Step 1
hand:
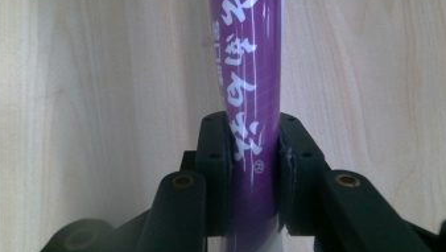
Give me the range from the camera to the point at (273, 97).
About 7.5 cm.
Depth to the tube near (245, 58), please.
The tube near (245, 58) sits about 6.9 cm away.
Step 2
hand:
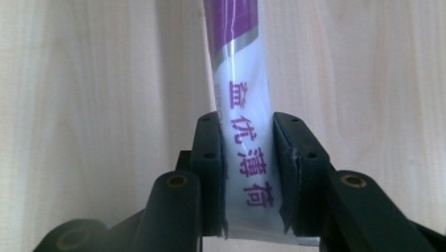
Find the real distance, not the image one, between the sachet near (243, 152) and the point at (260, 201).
They're about 1.6 cm apart.
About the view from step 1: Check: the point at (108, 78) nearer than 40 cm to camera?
Yes
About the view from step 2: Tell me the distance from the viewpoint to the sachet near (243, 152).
The sachet near (243, 152) sits about 9.0 cm away.
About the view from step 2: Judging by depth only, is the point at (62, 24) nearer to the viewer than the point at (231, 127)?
No
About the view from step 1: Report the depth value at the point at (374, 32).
16.4 cm, roughly.
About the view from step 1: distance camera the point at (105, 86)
The depth is 15.5 cm.
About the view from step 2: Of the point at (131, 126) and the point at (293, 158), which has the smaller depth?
The point at (293, 158) is in front.
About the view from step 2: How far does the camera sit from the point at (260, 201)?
I'd say 8.8 cm.
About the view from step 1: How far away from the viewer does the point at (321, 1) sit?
Roughly 16.4 cm.
